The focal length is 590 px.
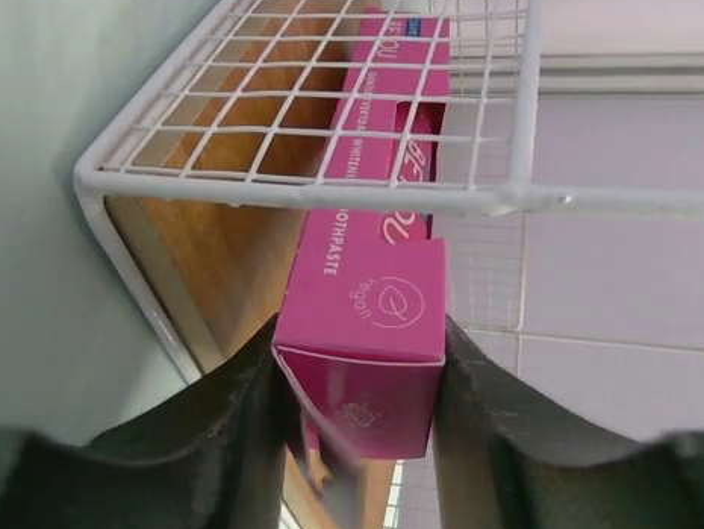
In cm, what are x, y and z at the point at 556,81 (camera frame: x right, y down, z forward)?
(18.1, -16.2, 51.3)

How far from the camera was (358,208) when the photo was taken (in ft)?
0.30

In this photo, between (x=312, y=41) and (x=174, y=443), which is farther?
(x=312, y=41)

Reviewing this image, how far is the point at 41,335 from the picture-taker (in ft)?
0.35

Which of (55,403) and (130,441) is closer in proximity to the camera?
(130,441)

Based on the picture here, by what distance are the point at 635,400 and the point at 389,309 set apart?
0.44 metres

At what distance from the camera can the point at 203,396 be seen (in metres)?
0.09

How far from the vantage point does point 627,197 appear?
80 millimetres

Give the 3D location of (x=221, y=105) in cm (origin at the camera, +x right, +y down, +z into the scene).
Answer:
(-3.0, -3.6, 13.4)

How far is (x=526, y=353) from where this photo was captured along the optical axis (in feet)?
1.67

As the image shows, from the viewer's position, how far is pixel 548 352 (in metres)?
0.50

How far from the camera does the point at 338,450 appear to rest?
5.32 inches

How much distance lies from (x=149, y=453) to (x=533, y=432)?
1.80 inches

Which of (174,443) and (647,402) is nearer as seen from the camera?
(174,443)

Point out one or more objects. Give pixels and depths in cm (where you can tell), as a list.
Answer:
- wire tier (315, 185)
- bright pink toothpaste carton (377, 279): 12.0 cm

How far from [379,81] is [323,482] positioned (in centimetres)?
11.1

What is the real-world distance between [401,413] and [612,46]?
48.2cm

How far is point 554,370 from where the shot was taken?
19.65 inches
